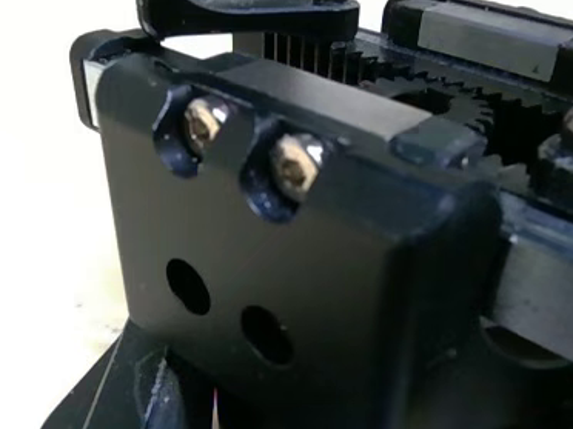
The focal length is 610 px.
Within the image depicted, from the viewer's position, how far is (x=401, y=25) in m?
0.08

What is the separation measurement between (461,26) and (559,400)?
0.05 metres

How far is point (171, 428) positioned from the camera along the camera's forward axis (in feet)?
0.21

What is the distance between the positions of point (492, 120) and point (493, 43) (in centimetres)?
1.3

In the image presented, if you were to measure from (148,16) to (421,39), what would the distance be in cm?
3.3

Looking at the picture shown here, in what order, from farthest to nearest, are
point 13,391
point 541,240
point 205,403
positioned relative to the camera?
point 13,391 → point 205,403 → point 541,240

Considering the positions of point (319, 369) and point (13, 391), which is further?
point (13, 391)

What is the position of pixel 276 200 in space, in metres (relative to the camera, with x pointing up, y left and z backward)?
(0.001, 0.001, -0.054)

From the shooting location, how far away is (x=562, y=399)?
0.07 metres

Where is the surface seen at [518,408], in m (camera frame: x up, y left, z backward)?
(-0.022, -0.026, -0.066)

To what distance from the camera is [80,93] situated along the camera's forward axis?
0.07 metres

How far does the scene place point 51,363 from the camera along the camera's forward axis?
113 millimetres

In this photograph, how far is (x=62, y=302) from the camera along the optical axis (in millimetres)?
127

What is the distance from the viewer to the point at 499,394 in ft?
0.20

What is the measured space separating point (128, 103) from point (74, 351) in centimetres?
7.1

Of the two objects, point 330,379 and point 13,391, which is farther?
point 13,391

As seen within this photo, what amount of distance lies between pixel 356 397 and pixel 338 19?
0.05 m

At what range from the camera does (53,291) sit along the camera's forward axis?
5.10 inches

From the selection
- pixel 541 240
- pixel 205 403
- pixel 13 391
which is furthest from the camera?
pixel 13 391

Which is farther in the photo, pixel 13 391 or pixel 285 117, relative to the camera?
pixel 13 391

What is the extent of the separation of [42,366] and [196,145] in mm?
74

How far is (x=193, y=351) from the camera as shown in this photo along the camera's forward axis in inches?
2.62

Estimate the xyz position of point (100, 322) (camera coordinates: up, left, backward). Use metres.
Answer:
(-0.022, 0.037, -0.123)
